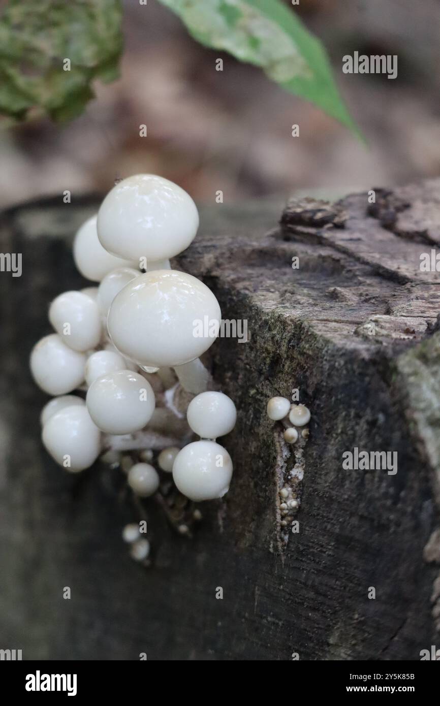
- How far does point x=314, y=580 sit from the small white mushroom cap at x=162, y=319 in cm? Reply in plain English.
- About 9.1 cm, straight-line.
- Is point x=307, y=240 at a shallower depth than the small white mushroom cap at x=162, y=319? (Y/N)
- N
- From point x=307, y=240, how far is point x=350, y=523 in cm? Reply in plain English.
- 11.5 cm or so.
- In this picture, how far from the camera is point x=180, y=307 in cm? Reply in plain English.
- The camera is 26.4 cm from point x=180, y=307.
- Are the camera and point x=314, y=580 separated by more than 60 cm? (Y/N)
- N
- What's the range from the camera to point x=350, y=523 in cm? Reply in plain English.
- Approximately 27.1 cm.
